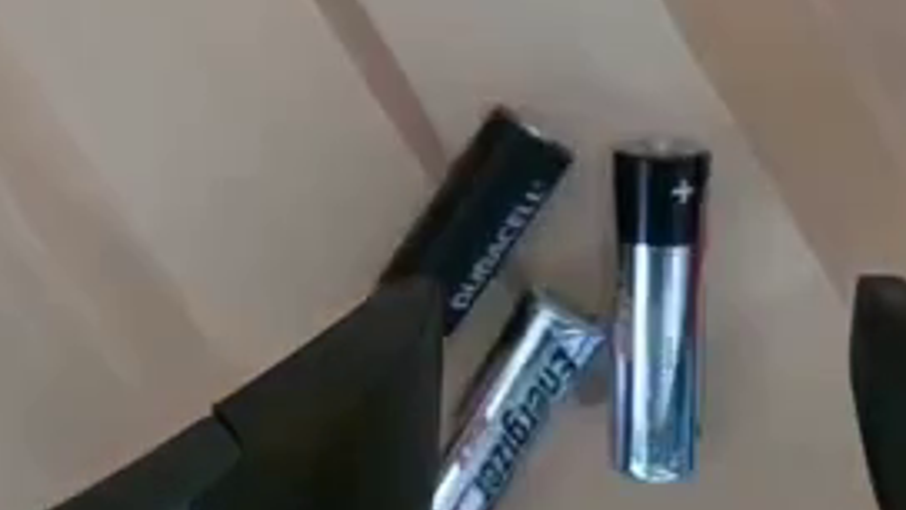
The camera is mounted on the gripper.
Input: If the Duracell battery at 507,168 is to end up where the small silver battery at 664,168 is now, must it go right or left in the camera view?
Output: Right.
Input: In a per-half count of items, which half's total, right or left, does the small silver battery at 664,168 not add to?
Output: Left.
